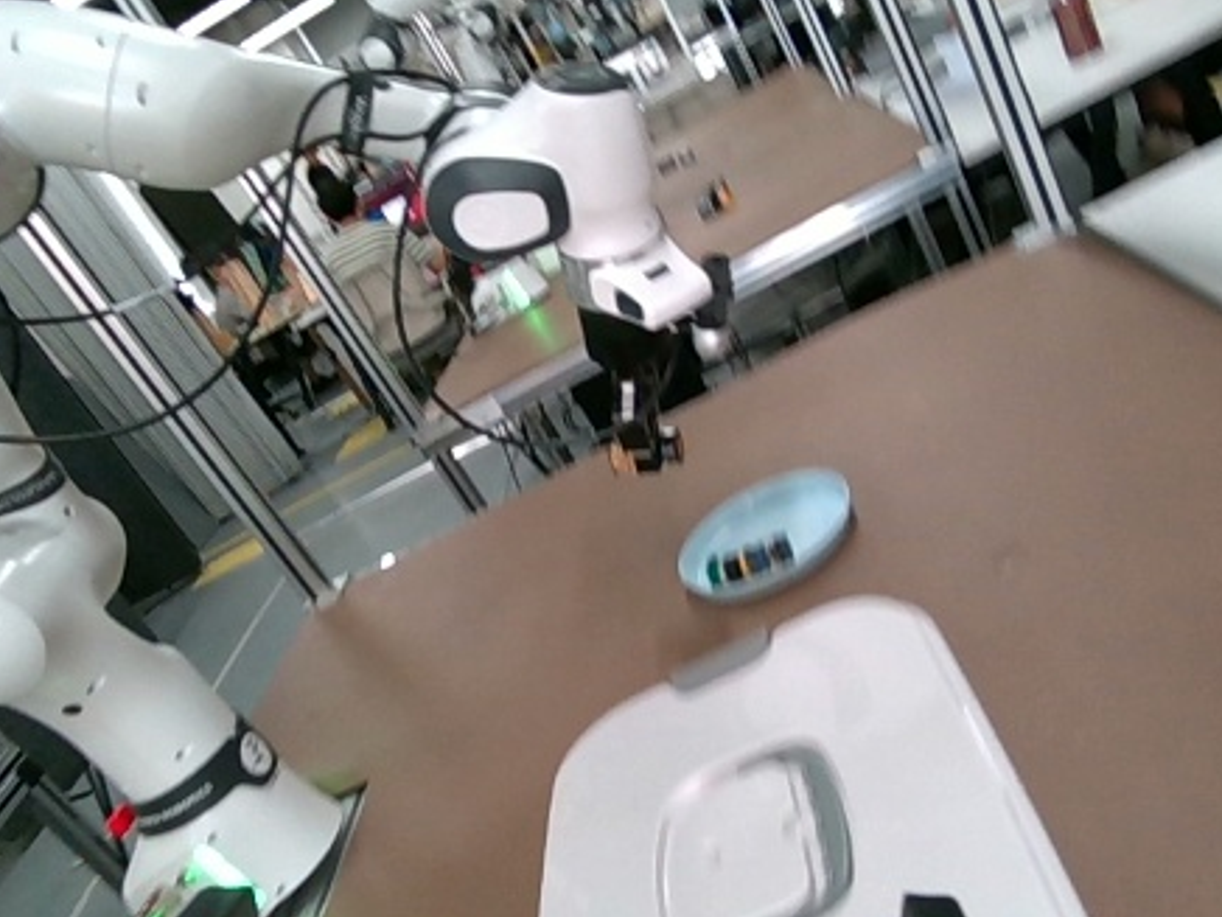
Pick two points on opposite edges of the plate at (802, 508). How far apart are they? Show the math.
True size ≈ 18.6 cm
Opposite edges: (679, 575), (851, 501)
Apparent size = √((851 - 679)² + (575 - 501)²) = 187 px
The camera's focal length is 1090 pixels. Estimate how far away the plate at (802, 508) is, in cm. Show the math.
Depth = focal length · true size / apparent size = 1090 · 18.6 / 187 = 108.4 cm
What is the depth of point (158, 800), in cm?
91.4
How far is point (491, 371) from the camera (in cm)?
237.6
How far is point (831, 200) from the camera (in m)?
2.181
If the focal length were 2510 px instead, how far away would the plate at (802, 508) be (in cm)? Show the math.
Depth = focal length · true size / apparent size = 2510 · 18.6 / 187 = 249.7 cm
